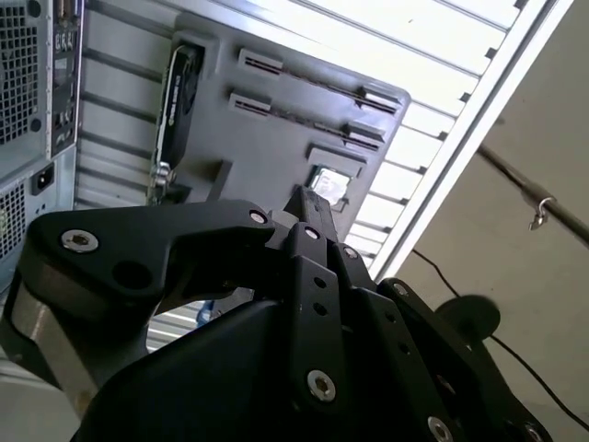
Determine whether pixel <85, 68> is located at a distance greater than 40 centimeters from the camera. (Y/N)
N

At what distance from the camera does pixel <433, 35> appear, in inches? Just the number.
12.2

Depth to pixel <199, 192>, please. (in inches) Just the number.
15.0

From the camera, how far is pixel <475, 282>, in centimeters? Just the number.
149.4

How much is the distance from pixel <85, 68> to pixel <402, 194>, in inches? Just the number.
13.0

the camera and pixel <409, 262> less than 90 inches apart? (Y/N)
Y

